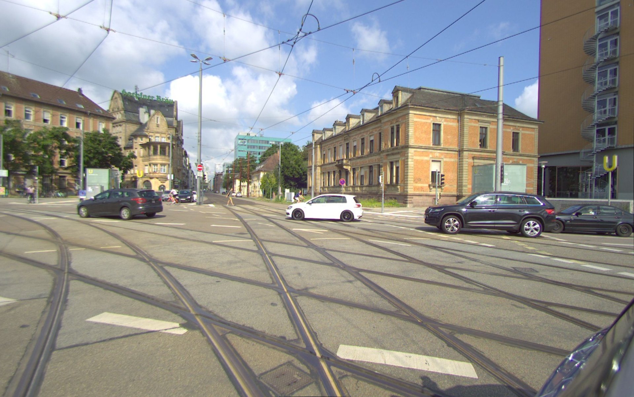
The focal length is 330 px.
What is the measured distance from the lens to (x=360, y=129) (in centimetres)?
4824

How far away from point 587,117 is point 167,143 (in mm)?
78605

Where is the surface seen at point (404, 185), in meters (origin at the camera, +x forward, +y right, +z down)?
(36.51, 10.22, -0.97)

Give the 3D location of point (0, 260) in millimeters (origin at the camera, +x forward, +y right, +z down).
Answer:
(6475, -6163, 1248)

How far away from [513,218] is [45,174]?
208 ft

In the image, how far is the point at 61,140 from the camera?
55.5 meters

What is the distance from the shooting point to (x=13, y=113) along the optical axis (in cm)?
5304

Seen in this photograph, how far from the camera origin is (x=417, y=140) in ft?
118

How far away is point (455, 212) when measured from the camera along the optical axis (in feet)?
41.5

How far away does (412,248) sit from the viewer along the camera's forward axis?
345 inches

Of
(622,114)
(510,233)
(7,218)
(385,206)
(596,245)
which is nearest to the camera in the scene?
(596,245)

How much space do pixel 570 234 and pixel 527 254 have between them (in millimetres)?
7515

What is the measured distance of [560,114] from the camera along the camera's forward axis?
47.6 m

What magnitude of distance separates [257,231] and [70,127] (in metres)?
66.3

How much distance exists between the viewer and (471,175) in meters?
37.7

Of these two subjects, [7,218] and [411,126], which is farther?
[411,126]

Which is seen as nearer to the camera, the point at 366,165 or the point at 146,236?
the point at 146,236

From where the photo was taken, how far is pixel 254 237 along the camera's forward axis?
10375mm

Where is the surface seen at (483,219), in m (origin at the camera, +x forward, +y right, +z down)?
(12.29, 6.40, 0.88)

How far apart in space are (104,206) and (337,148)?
143 ft

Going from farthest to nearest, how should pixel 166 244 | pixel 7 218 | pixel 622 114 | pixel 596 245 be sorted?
pixel 622 114 → pixel 7 218 → pixel 596 245 → pixel 166 244

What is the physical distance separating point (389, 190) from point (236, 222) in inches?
1073
